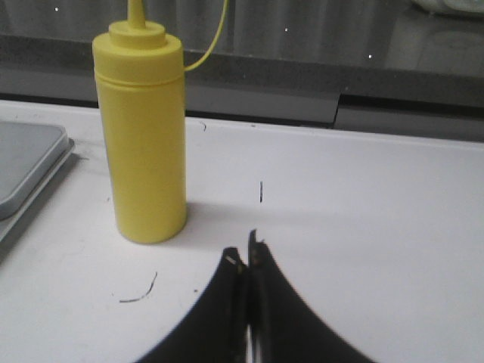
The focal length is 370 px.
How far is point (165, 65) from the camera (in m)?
0.25
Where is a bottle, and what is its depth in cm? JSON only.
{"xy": [138, 58], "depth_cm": 23.8}
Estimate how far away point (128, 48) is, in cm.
24.3
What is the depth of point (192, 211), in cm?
36.7
